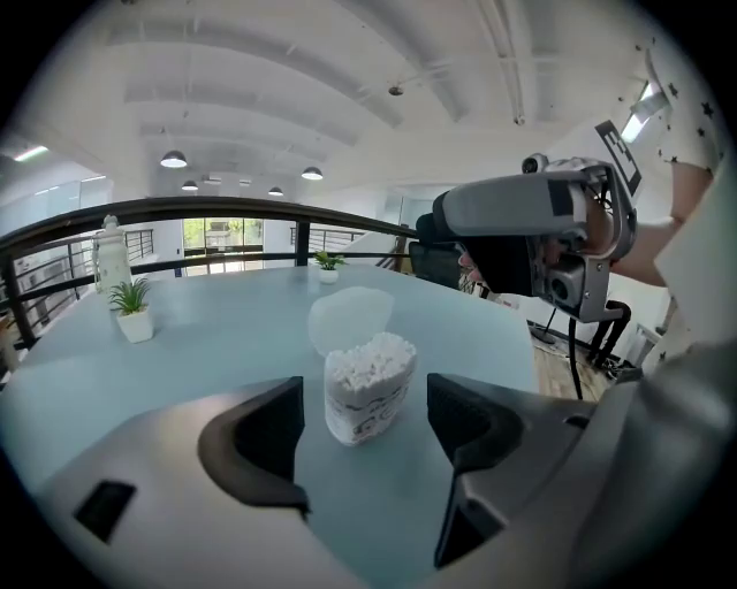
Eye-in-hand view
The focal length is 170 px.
The camera is separated from point x=336, y=299 by 13 cm.
The distance from the lid seen at x=351, y=314 to the cotton swab container seen at x=369, y=390 is 6 cm.
The depth of the lid seen at x=351, y=314 minus the depth of point x=517, y=190 comes out to 7 cm.
Comparing how far the cotton swab container seen at x=369, y=390 and point x=495, y=200 are from the camera, the nearer is point x=495, y=200.
A string stretched from point x=517, y=190 to point x=230, y=207 would measure 77 cm.
Looking through the camera, point x=347, y=188 is about 436 cm away.
